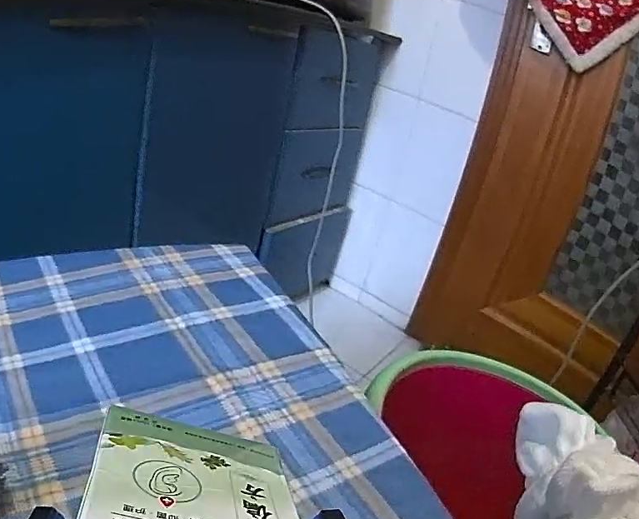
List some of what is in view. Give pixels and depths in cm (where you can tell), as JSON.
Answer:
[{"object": "wooden door", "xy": [621, 147]}, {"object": "bin", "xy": [446, 431], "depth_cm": 47.2}, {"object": "cloth", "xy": [588, 506], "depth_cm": 11.1}]

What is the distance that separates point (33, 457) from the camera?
215mm

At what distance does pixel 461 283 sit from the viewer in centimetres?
131.8

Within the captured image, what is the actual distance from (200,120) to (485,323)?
0.867m

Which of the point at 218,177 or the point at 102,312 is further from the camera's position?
the point at 218,177

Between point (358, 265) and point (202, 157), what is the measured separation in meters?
0.746

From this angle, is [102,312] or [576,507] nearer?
[576,507]

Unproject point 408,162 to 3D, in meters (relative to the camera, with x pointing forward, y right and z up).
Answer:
(1.380, 0.248, 0.270)

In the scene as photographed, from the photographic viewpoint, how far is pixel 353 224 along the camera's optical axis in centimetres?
151.4

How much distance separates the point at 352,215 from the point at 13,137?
105.3cm

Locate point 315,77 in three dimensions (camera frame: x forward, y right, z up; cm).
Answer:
(109.1, 0.8, 40.2)

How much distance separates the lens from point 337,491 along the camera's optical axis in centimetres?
25.2

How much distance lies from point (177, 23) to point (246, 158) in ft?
1.118

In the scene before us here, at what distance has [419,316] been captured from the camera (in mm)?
1421

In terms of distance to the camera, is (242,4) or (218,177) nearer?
(242,4)

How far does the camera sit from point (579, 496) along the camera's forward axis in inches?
4.44

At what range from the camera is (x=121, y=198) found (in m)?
0.776

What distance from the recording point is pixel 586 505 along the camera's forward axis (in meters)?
0.112
